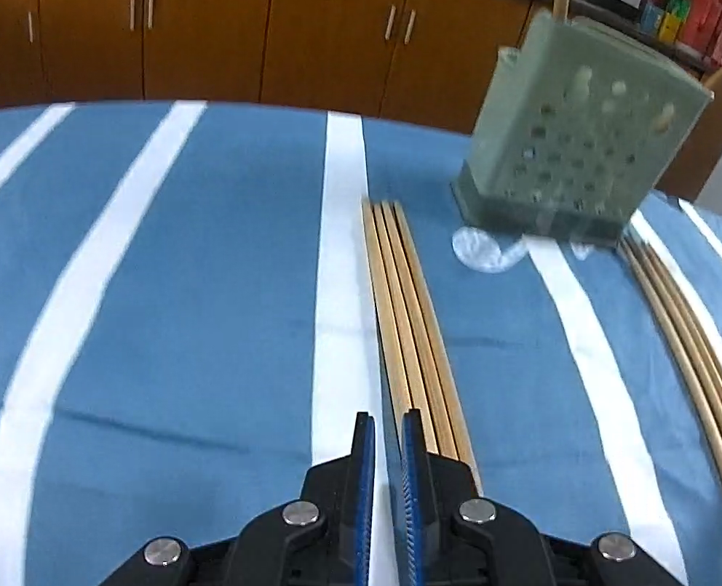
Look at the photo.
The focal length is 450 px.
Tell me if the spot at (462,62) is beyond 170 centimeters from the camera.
No
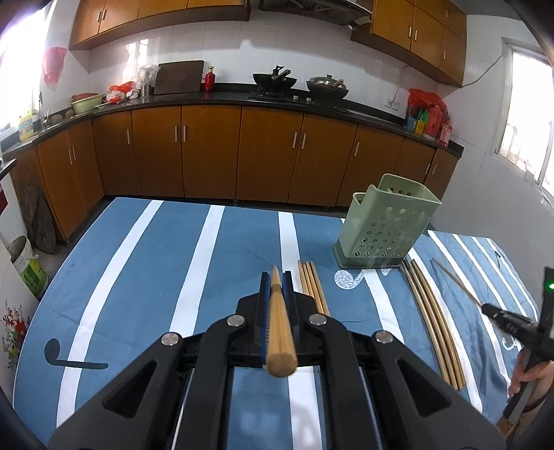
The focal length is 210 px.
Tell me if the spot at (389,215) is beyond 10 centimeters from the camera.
Yes
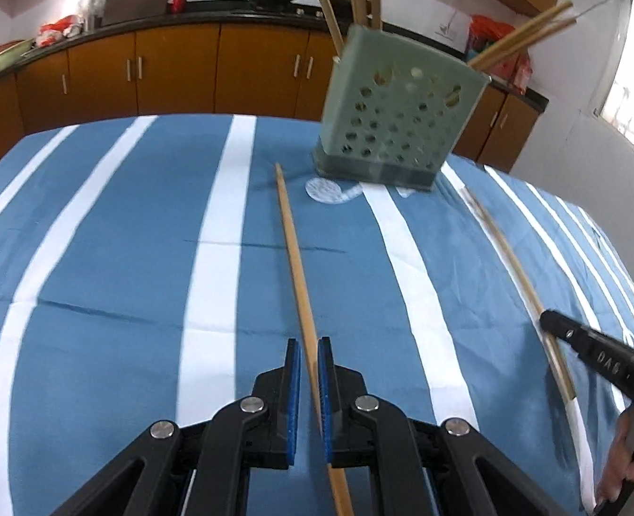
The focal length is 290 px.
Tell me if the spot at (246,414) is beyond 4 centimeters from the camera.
Yes
